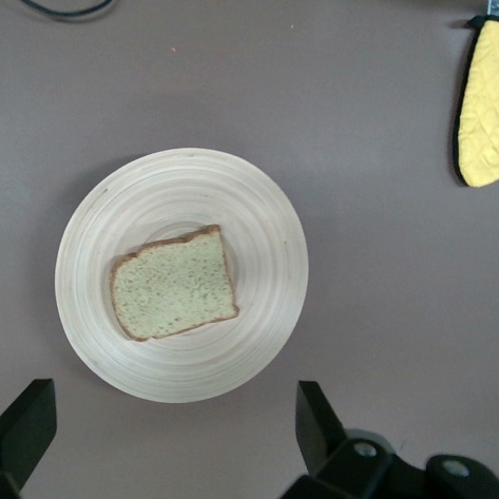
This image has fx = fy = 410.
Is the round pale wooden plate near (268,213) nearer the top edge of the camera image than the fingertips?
Yes.
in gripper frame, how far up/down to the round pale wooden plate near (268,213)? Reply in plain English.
Shift 3.0 in up.
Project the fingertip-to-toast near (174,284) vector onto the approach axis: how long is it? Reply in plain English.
12.6 in in the pointing direction.
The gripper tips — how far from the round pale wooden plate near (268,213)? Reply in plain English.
Estimated at 14.5 in.
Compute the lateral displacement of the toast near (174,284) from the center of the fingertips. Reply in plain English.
About 0.9 in to the left.
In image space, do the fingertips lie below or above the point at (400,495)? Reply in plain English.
The fingertips appear above the point at (400,495) in the picture.
